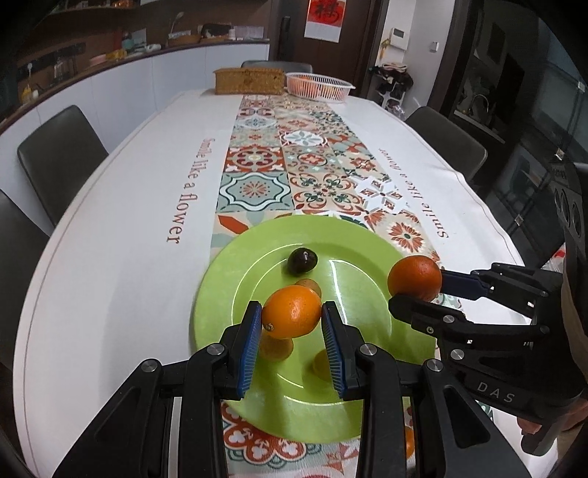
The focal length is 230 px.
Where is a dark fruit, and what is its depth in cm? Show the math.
Pixel: (303, 259)
Edge pixels: (286, 268), (315, 254)
Size in pixels = sqrt((315 - 286)^2 + (268 - 254)^2) = 32 px
Real size: about 3.0 cm
Depth = focal length * real size / size in pixels = 230 * 3.0 / 32 = 21.6 cm
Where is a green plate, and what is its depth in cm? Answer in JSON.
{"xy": [286, 402], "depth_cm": 13.8}
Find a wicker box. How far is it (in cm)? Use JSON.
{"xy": [231, 80], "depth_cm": 61.9}
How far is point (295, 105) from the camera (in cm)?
60.6
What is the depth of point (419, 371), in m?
0.064
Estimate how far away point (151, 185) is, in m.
0.294
